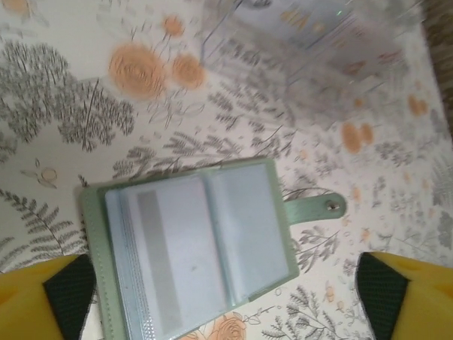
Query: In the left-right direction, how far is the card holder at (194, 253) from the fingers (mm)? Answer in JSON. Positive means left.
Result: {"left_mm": 18}
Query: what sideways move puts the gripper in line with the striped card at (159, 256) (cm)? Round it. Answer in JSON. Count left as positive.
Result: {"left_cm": 4}
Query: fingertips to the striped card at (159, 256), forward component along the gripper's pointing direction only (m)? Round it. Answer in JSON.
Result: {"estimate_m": 0.07}
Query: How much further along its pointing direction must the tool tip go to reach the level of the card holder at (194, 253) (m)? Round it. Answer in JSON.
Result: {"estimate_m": 0.08}
